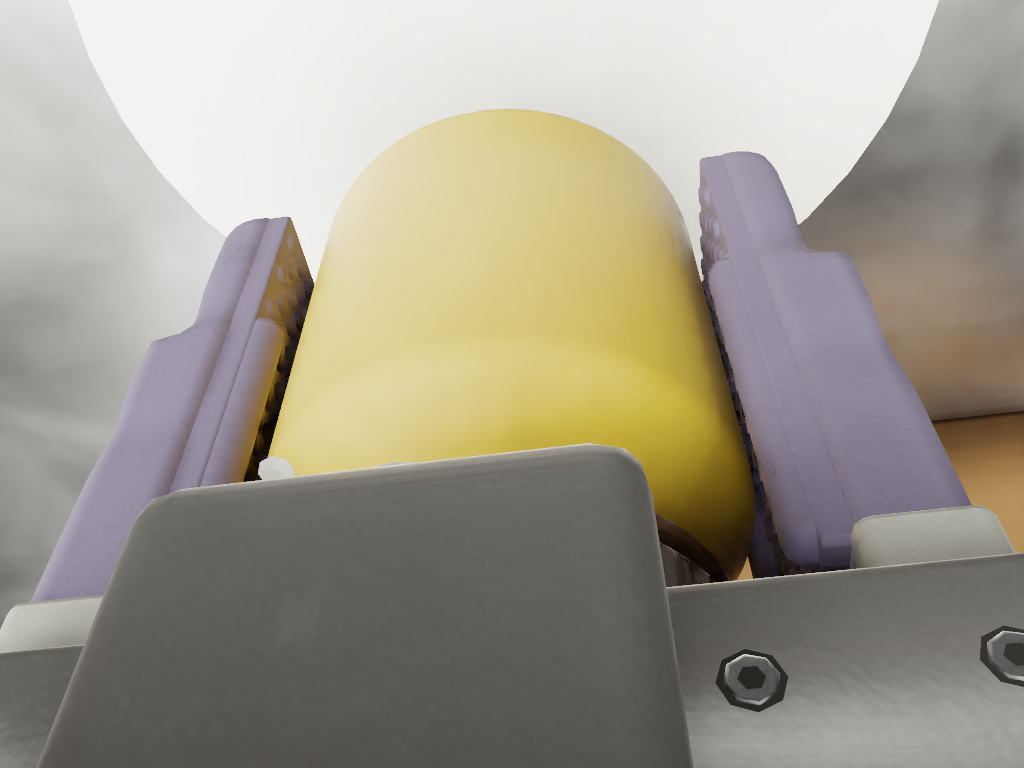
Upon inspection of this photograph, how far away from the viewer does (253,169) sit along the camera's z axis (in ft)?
0.64

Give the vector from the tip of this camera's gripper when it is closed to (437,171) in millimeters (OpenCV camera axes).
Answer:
(-9, -9, -27)

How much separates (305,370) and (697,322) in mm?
48

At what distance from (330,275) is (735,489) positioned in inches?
2.32

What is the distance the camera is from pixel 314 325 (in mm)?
122

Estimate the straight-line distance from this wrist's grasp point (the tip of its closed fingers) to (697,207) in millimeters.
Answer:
62

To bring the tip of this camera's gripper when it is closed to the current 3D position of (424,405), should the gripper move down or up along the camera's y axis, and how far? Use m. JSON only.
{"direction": "down", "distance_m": 0.022}

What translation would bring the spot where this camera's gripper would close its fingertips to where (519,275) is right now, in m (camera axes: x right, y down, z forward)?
(0.002, 0.008, -0.049)

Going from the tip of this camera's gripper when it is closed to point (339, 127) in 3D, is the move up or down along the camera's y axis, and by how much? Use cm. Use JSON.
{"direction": "up", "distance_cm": 3.0}

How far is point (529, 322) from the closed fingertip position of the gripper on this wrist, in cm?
5.7

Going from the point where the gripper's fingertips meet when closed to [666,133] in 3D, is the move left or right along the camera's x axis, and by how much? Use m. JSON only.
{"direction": "right", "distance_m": 0.031}

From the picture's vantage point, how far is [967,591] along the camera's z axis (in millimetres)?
70

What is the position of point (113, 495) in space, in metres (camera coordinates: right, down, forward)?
(-0.044, 0.012, 0.106)

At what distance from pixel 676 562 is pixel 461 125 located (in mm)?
76

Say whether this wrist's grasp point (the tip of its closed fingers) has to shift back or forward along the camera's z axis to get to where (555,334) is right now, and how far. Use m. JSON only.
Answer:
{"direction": "back", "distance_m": 0.056}

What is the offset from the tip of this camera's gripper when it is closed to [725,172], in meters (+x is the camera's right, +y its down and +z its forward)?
(0.032, -0.011, -0.017)

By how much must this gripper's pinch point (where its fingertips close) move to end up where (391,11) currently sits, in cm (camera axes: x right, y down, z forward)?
(-2.1, -4.7, 1.8)

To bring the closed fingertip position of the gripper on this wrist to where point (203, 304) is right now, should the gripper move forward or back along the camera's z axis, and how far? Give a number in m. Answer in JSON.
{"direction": "back", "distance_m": 0.021}

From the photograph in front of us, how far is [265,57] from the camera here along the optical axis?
18.1 cm

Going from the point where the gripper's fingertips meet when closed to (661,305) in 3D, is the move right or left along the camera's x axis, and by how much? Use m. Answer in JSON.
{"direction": "right", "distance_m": 0.019}
